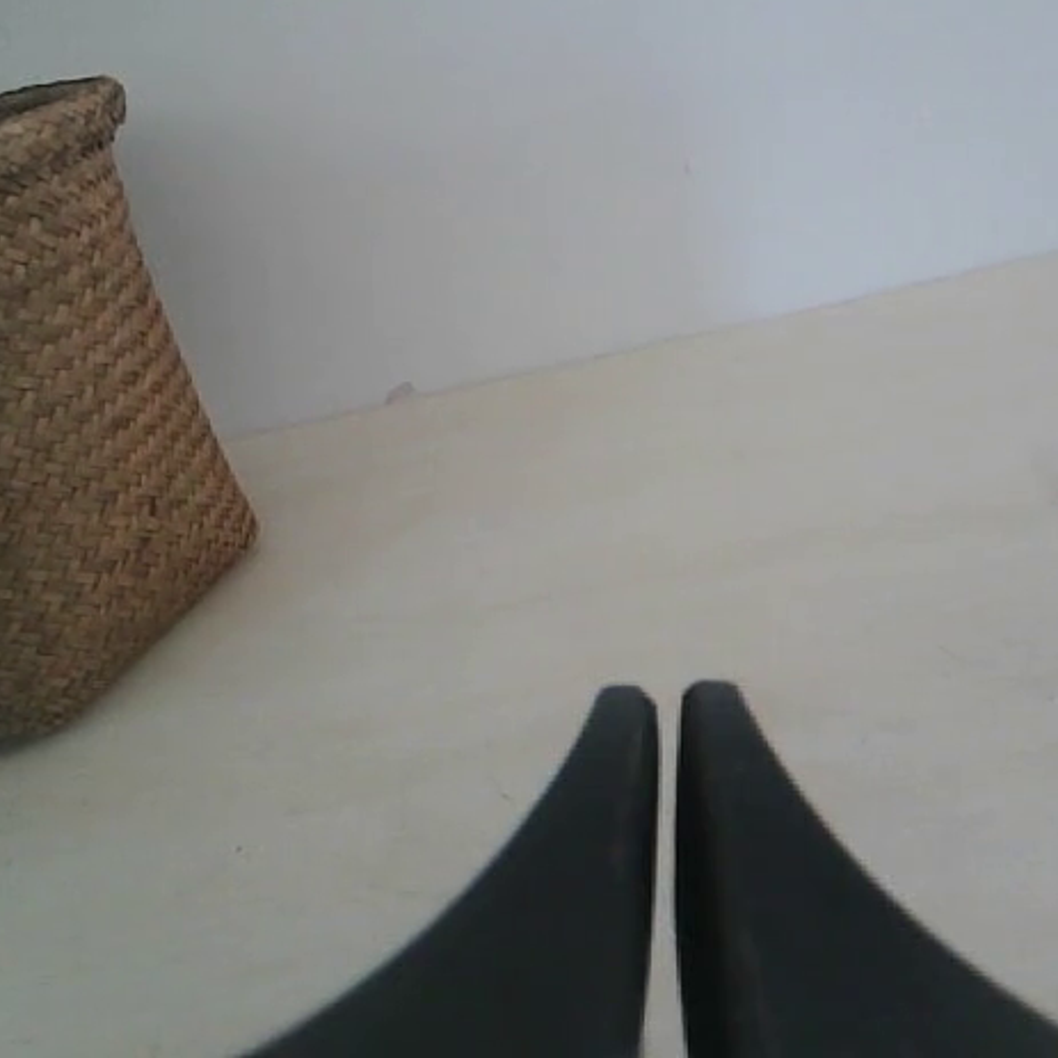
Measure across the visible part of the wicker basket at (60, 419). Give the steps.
Actual size: about 27.8 cm
Edge pixels: (101, 78), (101, 695)
Apparent size = 695 - 78 = 617 px
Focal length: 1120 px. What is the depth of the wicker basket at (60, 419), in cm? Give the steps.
Distance = focal length * actual size / apparent size = 1120 * 27.8 / 617 = 50.5 cm
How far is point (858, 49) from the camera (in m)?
0.62
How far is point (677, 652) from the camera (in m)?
0.44
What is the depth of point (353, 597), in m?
0.54
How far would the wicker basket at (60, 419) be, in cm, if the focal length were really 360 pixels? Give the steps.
Distance = focal length * actual size / apparent size = 360 * 27.8 / 617 = 16.2 cm
